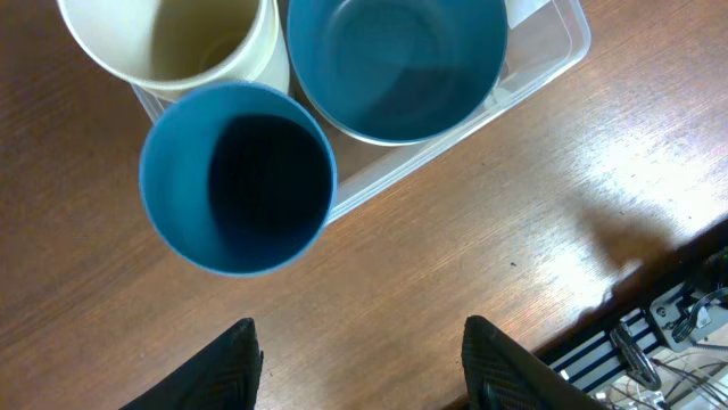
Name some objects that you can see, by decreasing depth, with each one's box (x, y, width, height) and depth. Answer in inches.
blue cup: [288, 0, 220, 145], 13.6 in
clear plastic bin: [132, 0, 458, 222], 12.6 in

